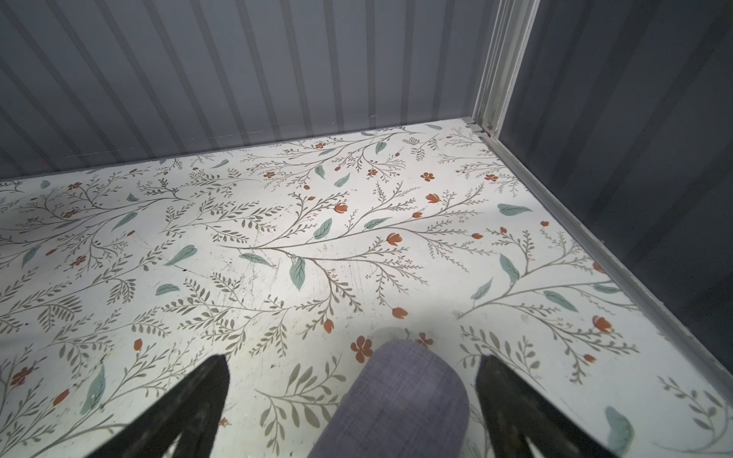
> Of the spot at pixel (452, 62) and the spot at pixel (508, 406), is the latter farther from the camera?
No.
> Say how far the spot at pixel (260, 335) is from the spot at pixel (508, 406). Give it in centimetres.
17.7cm.
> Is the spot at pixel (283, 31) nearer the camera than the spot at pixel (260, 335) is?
No.
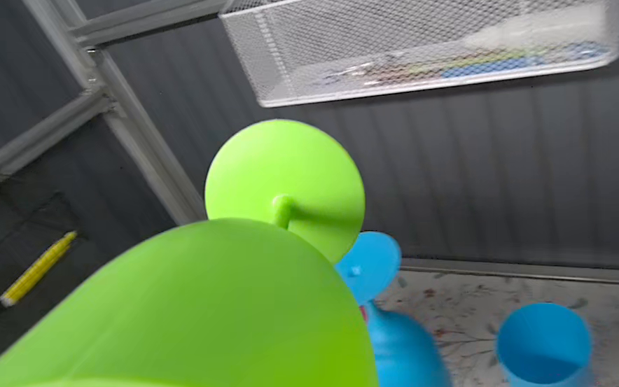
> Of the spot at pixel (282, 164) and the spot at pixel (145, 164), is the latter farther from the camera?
Yes.
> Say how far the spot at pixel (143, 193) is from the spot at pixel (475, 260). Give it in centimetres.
64.5cm.
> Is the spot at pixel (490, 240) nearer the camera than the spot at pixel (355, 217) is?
No.
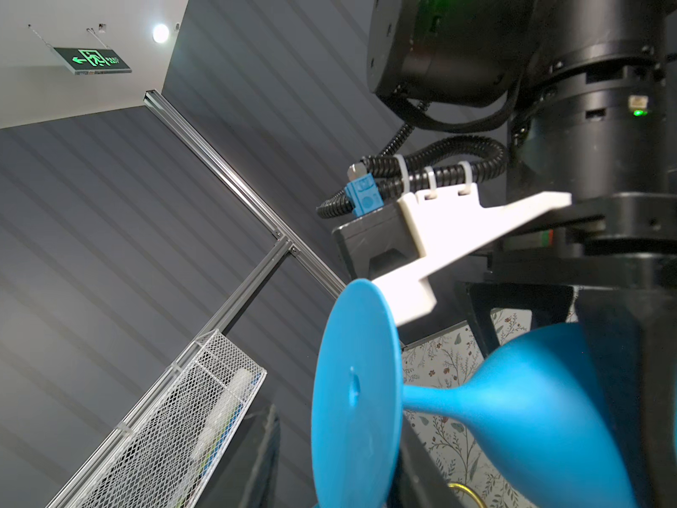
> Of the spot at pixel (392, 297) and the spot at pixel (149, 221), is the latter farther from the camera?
Yes.
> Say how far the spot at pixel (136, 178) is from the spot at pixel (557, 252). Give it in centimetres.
72.9cm.
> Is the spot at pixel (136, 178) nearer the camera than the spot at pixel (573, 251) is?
No.
